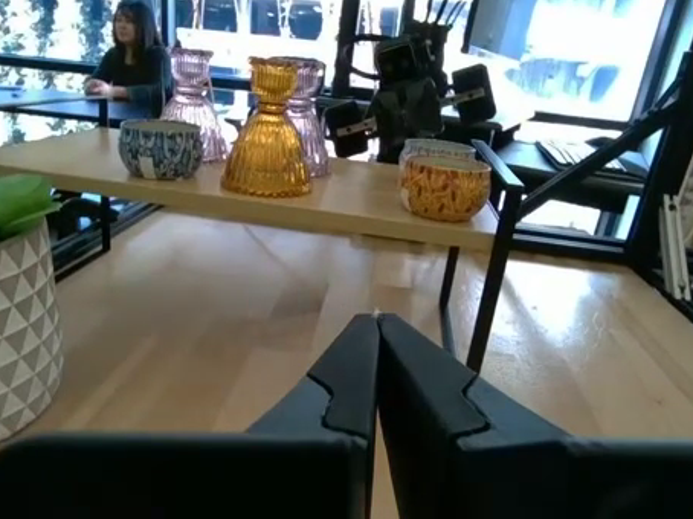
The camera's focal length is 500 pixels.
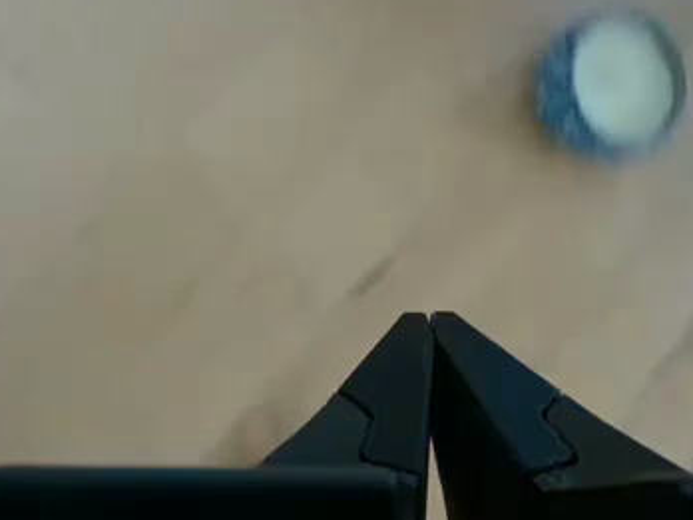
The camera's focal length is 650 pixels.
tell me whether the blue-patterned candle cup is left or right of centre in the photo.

Right

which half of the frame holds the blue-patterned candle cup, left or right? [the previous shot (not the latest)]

Left

